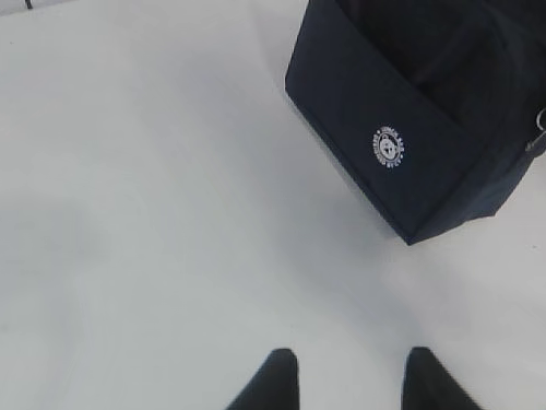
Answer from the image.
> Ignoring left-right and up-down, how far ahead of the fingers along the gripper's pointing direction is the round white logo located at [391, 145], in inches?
approximately 13.5 inches
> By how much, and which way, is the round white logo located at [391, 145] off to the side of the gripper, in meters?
right 0.037 meters
